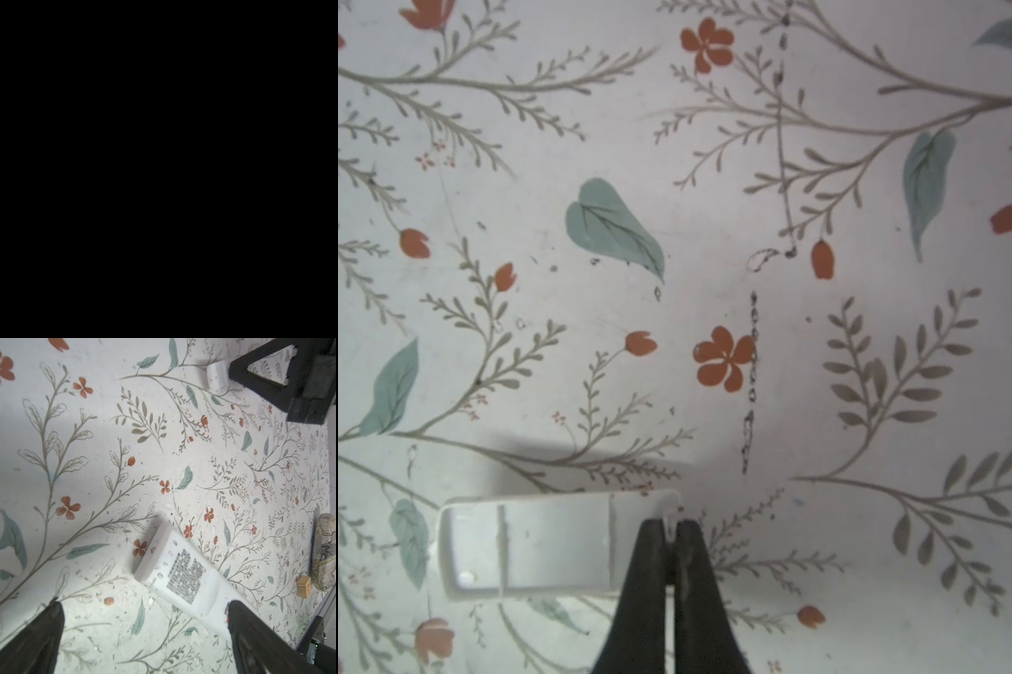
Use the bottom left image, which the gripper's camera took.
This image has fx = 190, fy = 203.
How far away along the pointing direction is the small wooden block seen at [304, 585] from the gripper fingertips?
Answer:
18.7 centimetres
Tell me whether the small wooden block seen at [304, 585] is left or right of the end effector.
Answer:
right
